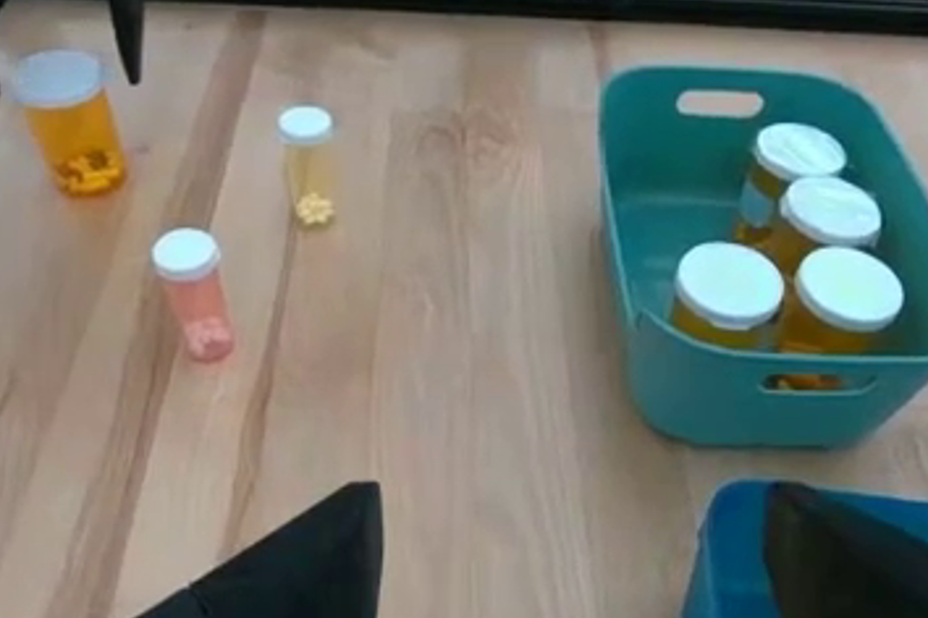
Of the white cap located at 848,286 and the yellow medicine bottle located at 795,150, the one with the larger depth is the yellow medicine bottle.
